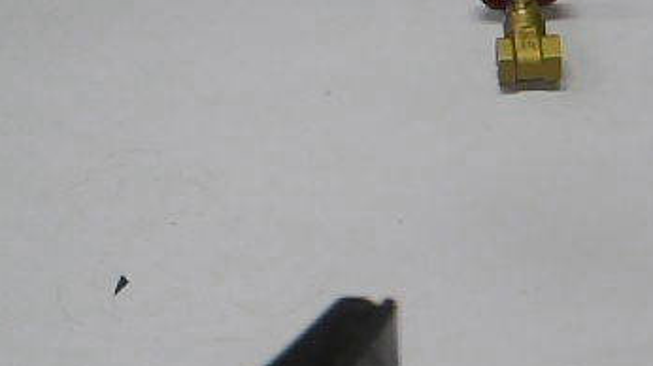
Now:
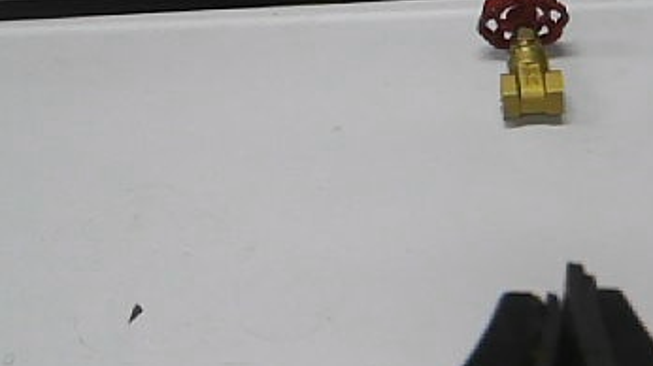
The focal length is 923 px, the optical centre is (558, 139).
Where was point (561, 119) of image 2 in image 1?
[559, 86]
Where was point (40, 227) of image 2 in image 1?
[22, 193]
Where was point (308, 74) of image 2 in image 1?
[297, 34]
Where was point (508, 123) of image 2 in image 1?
[504, 89]
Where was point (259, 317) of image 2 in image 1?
[248, 291]
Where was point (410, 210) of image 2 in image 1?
[402, 179]
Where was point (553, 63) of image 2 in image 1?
[551, 26]
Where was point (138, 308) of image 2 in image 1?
[124, 280]
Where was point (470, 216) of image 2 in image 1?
[464, 186]
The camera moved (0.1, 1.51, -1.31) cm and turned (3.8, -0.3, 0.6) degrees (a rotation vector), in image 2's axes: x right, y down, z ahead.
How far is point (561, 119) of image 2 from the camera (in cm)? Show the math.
In image 1: (559, 86)
Lens distortion: small
With the camera's turn undone = (559, 86) rotated by (-3.8, 0.3, -0.6) degrees = (564, 147)
Disparity in y = 147 - 119 = 28 px
Pixels from centre = 147 - 139 = 8 px
Depth = (focal length × move down - pixels from centre × move ahead) / disparity = (923 × 1.51 - 8 × (-1.31)) / 28 = (1393.73 - (-10.48)) / 28 = 1404.21 / 28 = 50.2 cm
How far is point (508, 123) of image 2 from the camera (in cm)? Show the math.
In image 1: (504, 89)
Lens distortion: small
With the camera's turn undone = (504, 89) rotated by (-3.8, 0.3, -0.6) degrees = (509, 151)
Disparity in y = 151 - 123 = 28 px
Pixels from centre = 151 - 139 = 12 px
Depth = (focal length × move down - pixels from centre × move ahead) / disparity = (923 × 1.51 - 12 × (-1.31)) / 28 = (1393.73 - (-15.72)) / 28 = 1409.45 / 28 = 50.3 cm
